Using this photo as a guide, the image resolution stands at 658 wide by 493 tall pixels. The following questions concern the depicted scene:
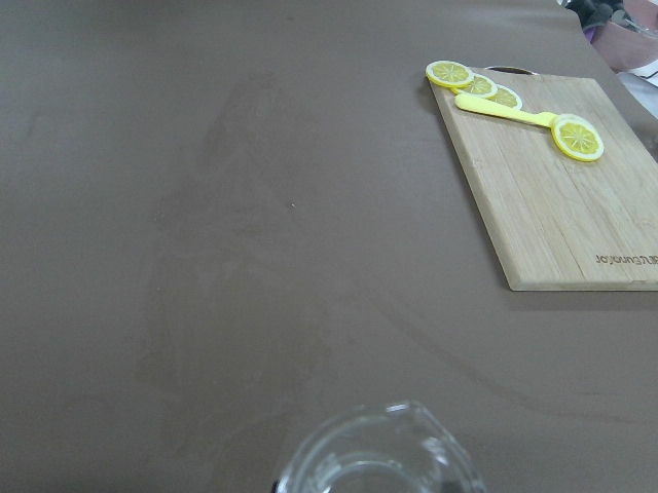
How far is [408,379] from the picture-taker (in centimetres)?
34.4

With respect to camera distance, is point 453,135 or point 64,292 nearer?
point 64,292

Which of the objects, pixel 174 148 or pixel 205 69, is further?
pixel 205 69

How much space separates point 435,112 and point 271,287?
1.035ft

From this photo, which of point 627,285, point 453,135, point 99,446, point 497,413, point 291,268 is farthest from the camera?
point 453,135

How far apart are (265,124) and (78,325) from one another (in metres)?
0.268

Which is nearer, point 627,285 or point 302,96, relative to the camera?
point 627,285

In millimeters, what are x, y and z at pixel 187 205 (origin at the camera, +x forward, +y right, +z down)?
(411, -123, -34)

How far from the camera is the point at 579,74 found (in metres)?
0.678

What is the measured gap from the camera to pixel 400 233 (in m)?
0.431

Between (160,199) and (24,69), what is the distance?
233mm

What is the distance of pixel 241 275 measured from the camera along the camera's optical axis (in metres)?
0.375

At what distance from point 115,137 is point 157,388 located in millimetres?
255

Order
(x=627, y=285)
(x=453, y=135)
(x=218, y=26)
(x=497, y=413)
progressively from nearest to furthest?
1. (x=497, y=413)
2. (x=627, y=285)
3. (x=453, y=135)
4. (x=218, y=26)

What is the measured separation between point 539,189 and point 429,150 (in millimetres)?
119

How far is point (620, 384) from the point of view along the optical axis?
0.371m

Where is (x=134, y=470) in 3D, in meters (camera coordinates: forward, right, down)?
(0.279, -0.115, 0.133)

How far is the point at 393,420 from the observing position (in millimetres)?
319

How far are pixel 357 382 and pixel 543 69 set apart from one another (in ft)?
1.833

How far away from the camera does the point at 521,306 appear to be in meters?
0.402

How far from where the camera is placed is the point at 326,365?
341mm

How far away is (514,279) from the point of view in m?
0.406

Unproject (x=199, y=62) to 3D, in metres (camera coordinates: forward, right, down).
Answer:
(0.544, -0.149, -0.210)
